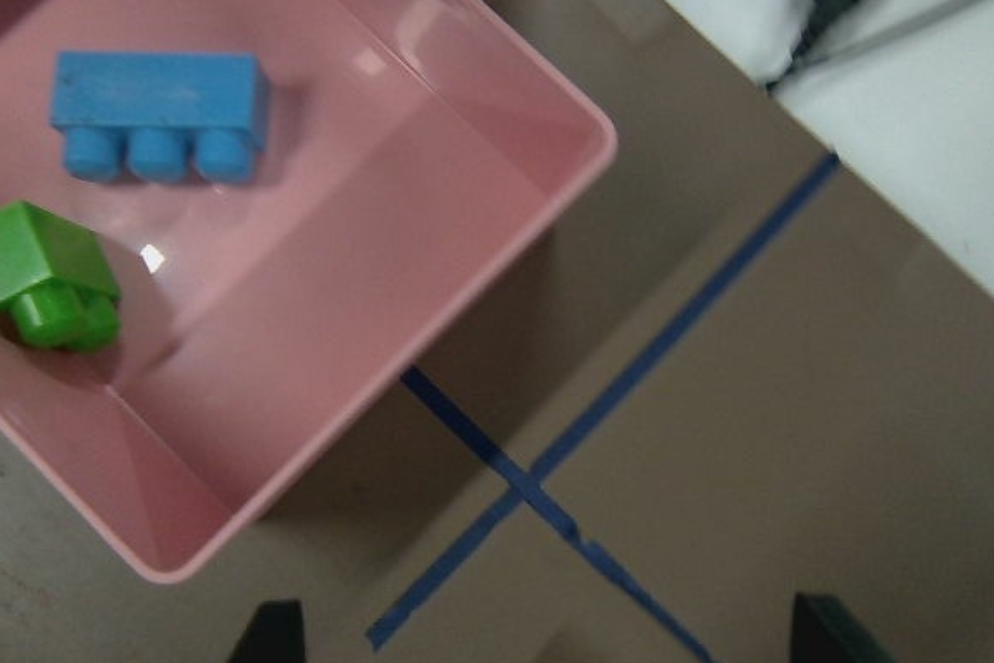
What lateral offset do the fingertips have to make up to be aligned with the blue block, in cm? 16.9 cm left
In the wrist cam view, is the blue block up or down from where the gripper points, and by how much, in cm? 13.4 cm up
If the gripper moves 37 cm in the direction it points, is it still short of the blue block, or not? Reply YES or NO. NO
